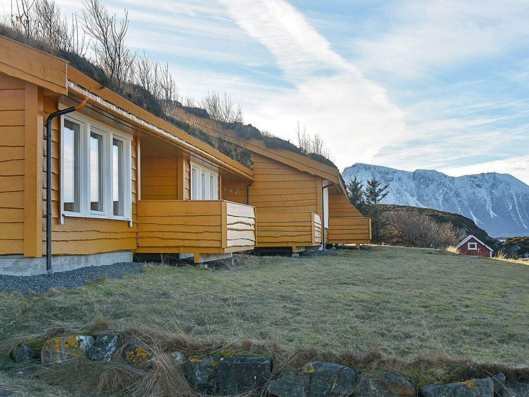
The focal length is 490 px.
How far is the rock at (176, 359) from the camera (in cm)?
411.3
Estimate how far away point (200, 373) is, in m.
4.016
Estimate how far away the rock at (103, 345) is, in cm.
433.6
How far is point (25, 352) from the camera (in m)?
4.430
